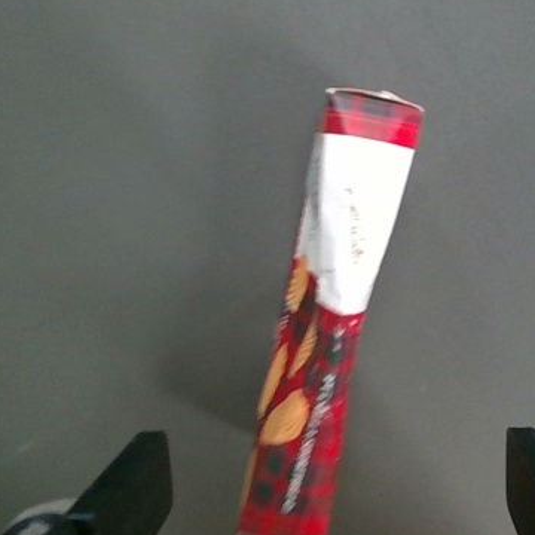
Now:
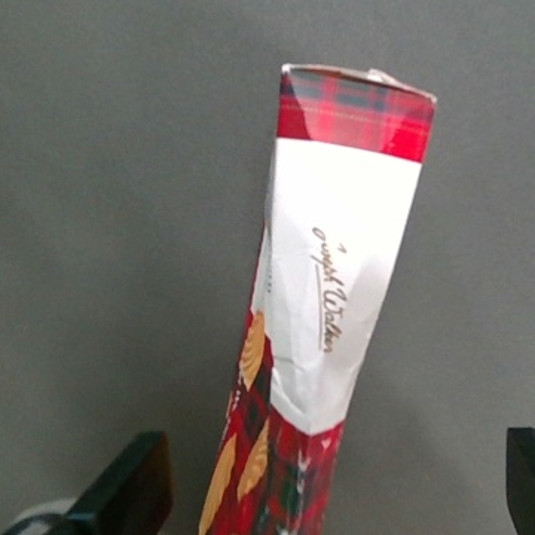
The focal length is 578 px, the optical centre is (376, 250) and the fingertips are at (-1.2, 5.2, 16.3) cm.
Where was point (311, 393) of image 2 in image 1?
[344, 290]
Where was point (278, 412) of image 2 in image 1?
[322, 306]
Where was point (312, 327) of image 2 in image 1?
[345, 249]
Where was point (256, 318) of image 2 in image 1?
[300, 261]
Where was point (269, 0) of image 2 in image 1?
[311, 34]
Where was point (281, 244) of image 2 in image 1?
[325, 197]
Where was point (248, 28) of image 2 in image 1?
[295, 54]
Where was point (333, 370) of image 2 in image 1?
[359, 275]
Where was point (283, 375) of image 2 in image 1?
[325, 280]
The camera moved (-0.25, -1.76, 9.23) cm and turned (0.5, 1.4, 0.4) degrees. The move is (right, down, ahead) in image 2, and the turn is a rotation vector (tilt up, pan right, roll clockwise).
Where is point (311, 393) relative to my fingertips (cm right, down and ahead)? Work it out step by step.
Same point in image 1: (344, 290)
Lens distortion: small
With the camera's turn undone = (344, 290) rotated by (-0.5, -1.4, -0.4) degrees = (330, 295)
Disparity in y = 295 − 393 = -98 px
Pixels from centre = 295 − 250 = 45 px
Depth = (focal length × move down − pixels from centre × move ahead) / disparity = (578 × (-1.76) − 45 × 9.23) / (-98) = (-1017.28 − 415.35) / (-98) = -1432.63 / (-98) = 14.6 cm
Right of the camera = (x − centre x) × depth / focal length = (311 − 376) × 14.6 / 578 = -1.6 cm
Down from the camera = (y − centre y) × depth / focal length = (393 − 250) × 14.6 / 578 = 3.6 cm
Offset = (right, down, depth) − fingertips = (-1.6, 3.6, 14.6) − (-1.2, 5.2, 16.3) = (-0.4, -1.6, -1.7) cm
Between the fingers? no
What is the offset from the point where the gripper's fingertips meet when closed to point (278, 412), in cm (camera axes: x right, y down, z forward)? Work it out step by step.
Same point in image 1: (322, 306)
Lens distortion: small
With the camera's turn undone = (322, 306) rotated by (-0.5, -1.4, -0.4) degrees = (308, 312)
Disparity in y = 312 − 412 = -100 px
Pixels from centre = 312 − 250 = 62 px
Depth = (focal length × move down − pixels from centre × move ahead) / disparity = (578 × (-1.76) − 62 × 9.23) / (-100) = (-1017.28 − 572.26) / (-100) = -1589.54 / (-100) = 15.9 cm
Right of the camera = (x − centre x) × depth / focal length = (278 − 376) × 15.9 / 578 = -2.7 cm
Down from the camera = (y − centre y) × depth / focal length = (412 − 250) × 15.9 / 578 = 4.5 cm
Offset = (right, down, depth) − fingertips = (-2.7, 4.5, 15.9) − (-1.2, 5.2, 16.3) = (-1.5, -0.7, -0.4) cm
Between the fingers? yes
